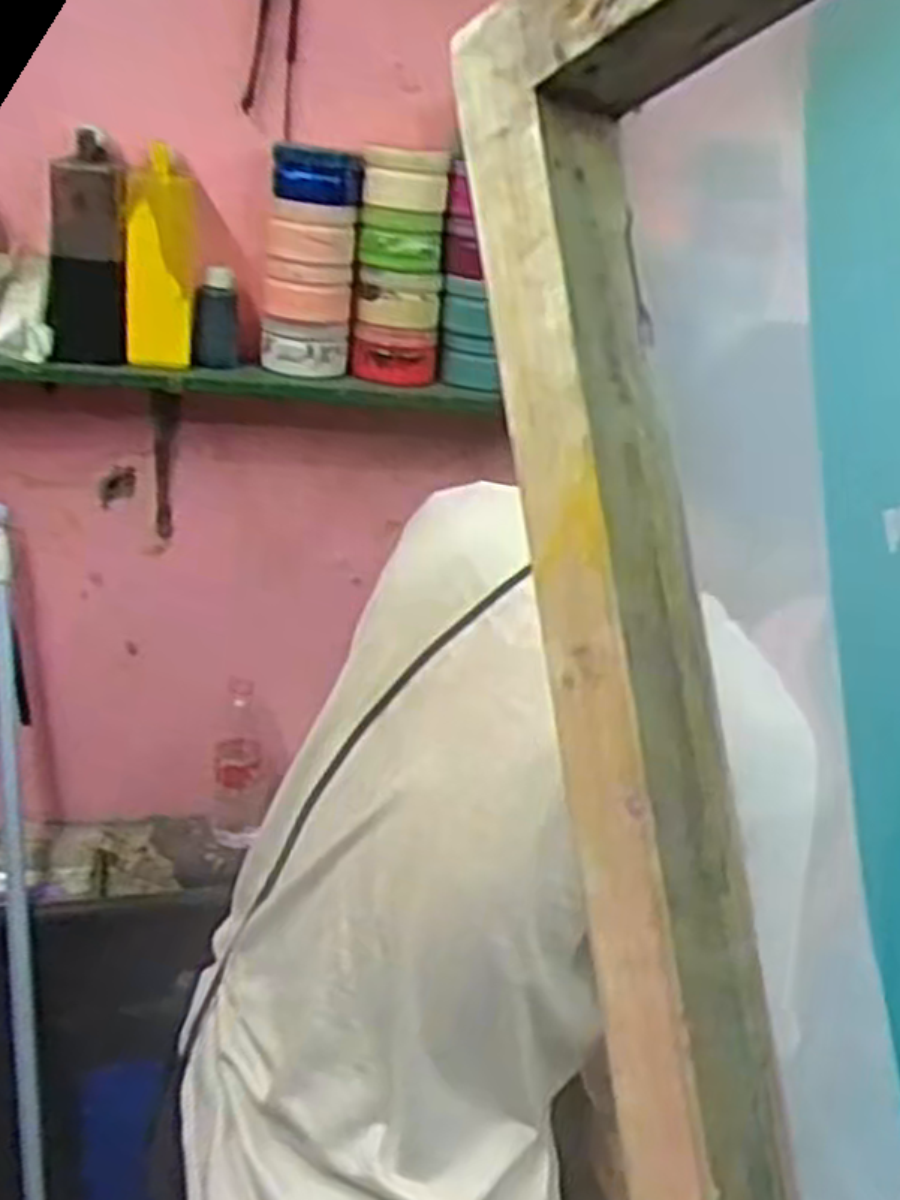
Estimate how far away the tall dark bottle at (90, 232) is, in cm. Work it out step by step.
Edge pixels: (87, 126), (87, 365)
Real size ≈ 22.5 cm
Size in pixels = 365 - 126 = 239 px
Focal length ≈ 1180 px
Depth = focal length · real size / size in pixels = 1180 · 22.5 / 239 = 111.1 cm
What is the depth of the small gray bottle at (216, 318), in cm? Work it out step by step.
Edge pixels: (216, 266), (216, 370)
Real size ≈ 10.4 cm
Size in pixels = 370 - 266 = 104 px
Depth = focal length · real size / size in pixels = 1180 · 10.4 / 104 = 118.0 cm
